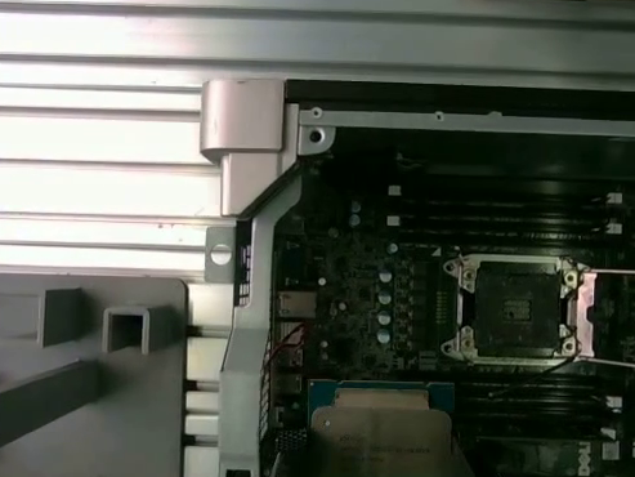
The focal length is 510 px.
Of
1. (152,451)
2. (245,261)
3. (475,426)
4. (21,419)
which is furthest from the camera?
(152,451)

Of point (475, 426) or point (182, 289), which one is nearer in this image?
point (475, 426)

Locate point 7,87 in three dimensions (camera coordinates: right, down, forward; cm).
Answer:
(-23.4, -11.4, 40.1)

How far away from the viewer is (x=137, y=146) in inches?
15.38

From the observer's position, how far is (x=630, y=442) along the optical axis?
1.094 feet

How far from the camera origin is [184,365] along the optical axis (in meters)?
0.377

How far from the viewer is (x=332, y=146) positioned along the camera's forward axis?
0.702ft

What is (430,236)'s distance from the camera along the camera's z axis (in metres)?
0.349

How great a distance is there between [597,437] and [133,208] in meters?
0.359

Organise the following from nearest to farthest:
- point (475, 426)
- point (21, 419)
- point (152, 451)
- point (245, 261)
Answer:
point (245, 261) < point (21, 419) < point (475, 426) < point (152, 451)

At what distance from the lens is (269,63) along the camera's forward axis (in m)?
0.388

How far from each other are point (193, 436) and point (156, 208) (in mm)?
170

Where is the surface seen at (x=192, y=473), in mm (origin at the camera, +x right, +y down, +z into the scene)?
(-91, 171, 372)

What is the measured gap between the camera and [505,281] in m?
0.343

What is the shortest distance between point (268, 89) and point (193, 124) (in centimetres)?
19.4

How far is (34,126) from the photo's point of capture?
1.303 feet

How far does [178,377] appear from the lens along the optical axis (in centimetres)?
37.4

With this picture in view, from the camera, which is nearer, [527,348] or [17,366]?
[527,348]

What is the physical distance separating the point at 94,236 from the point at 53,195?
4.4 centimetres

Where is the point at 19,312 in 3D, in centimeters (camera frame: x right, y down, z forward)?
(-21.7, 5.4, 38.3)

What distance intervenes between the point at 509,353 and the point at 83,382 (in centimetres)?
29.5

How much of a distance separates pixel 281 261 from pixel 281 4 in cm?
19.7

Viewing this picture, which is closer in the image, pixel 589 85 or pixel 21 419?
pixel 21 419
